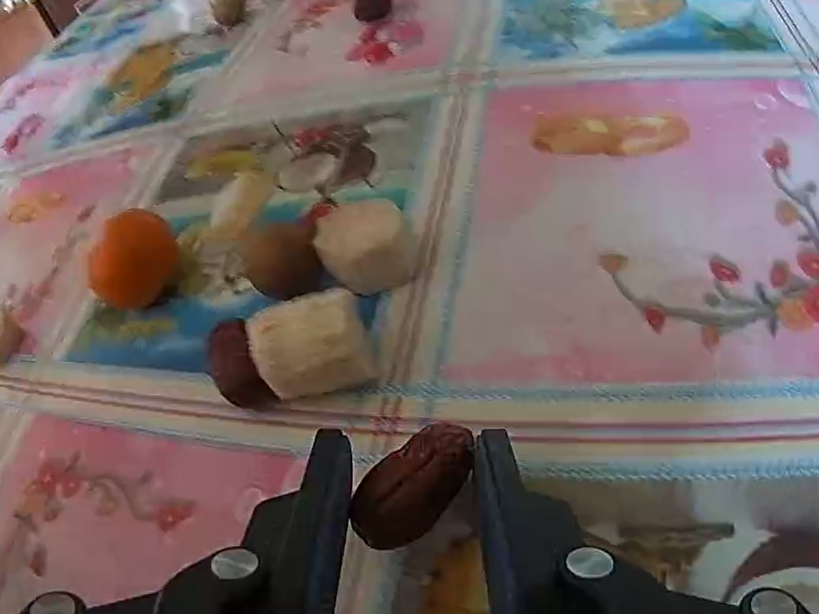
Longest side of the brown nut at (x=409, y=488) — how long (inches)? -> About 1.2 inches.
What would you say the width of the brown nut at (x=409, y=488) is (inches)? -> About 0.6 inches.
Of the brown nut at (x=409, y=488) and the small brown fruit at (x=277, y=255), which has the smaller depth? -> The brown nut.
